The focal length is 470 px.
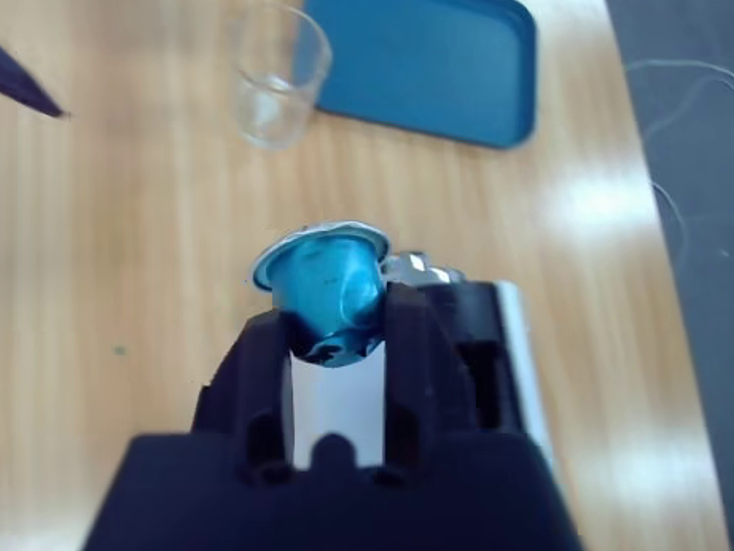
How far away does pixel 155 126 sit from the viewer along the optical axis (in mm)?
393

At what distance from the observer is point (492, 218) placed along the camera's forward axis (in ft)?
1.51

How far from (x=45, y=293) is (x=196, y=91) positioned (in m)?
0.21

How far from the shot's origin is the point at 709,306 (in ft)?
4.93

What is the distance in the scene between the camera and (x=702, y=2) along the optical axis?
1.87 m

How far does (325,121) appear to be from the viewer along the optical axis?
1.440ft

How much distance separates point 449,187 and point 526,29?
0.20 metres

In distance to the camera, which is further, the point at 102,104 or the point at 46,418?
the point at 102,104

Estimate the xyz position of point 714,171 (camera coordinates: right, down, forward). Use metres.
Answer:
(1.130, -0.335, 1.654)

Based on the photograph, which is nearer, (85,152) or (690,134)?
(85,152)

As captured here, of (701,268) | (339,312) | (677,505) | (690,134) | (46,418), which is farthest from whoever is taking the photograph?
(690,134)

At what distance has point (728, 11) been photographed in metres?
1.90

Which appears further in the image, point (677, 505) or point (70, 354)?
point (677, 505)

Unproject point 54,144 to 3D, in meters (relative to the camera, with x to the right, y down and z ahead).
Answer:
(-0.243, -0.103, 0.366)

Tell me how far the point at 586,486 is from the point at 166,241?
0.42 metres

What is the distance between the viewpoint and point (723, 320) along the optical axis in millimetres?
1505

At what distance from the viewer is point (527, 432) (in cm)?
17.9

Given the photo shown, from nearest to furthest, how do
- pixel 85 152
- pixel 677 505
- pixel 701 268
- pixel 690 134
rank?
pixel 85 152
pixel 677 505
pixel 701 268
pixel 690 134

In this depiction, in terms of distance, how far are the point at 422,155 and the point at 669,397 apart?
1.088 feet

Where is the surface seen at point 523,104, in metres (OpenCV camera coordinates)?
(0.153, -0.167, 0.499)

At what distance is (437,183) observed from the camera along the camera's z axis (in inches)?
17.89

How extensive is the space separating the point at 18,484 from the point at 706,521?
58.6 centimetres

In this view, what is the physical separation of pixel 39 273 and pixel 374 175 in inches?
11.13
